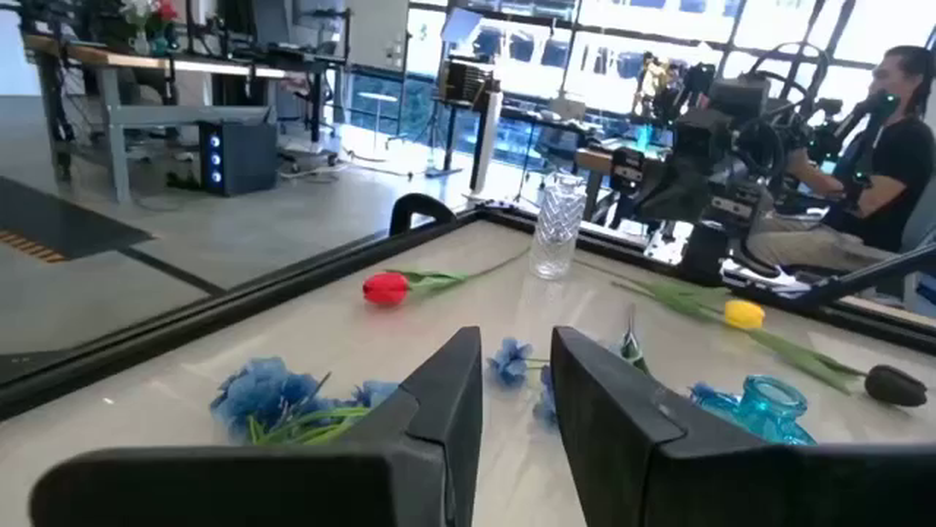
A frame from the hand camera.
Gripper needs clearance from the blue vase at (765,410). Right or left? left
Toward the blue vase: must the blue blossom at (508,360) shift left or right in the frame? right
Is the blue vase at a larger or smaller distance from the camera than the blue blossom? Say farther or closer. closer
